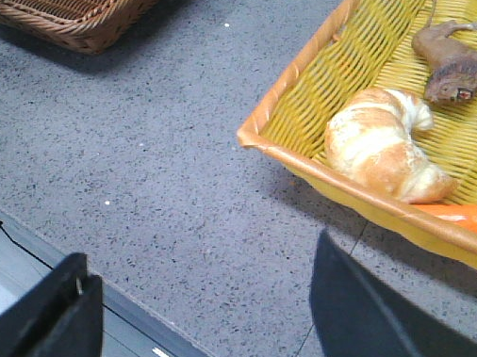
Prompt: Assuming x increases rightward, does the yellow basket near (359,49) have a smaller x-coordinate than the image's centre pixel?
Response: no

Prompt: Which side edge of the image is the yellow basket near (359,49) not close to, right or left?
Response: left

